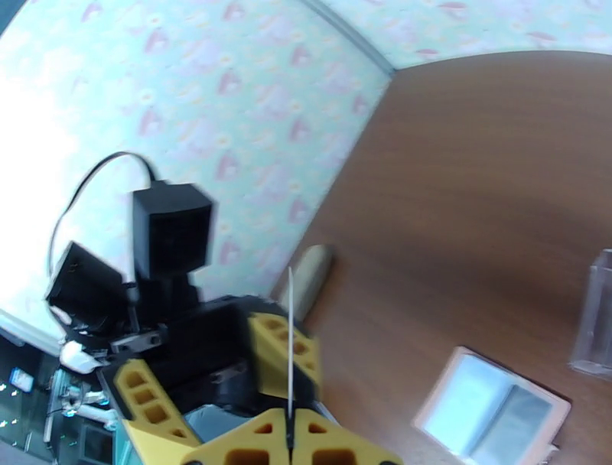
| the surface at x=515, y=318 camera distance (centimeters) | 27.6 |
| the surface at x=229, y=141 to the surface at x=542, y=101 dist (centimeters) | 60.3 |
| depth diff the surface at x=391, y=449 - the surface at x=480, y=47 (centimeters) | -14.9 |
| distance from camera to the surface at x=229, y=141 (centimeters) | 64.5 |
